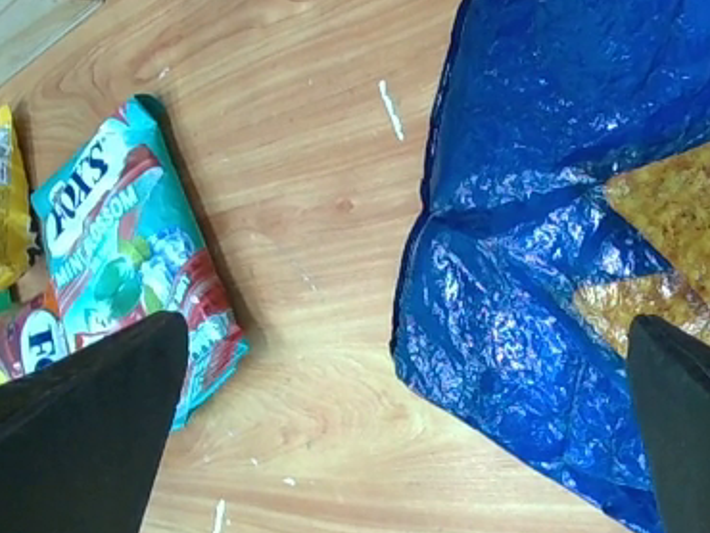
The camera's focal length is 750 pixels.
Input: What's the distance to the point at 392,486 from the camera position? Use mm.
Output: 325
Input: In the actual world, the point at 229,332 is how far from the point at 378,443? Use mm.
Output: 90
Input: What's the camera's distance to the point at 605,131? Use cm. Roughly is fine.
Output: 21
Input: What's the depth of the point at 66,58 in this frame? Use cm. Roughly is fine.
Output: 46
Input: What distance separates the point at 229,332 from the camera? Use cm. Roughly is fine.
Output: 36
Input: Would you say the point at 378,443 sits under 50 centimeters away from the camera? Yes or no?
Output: Yes.
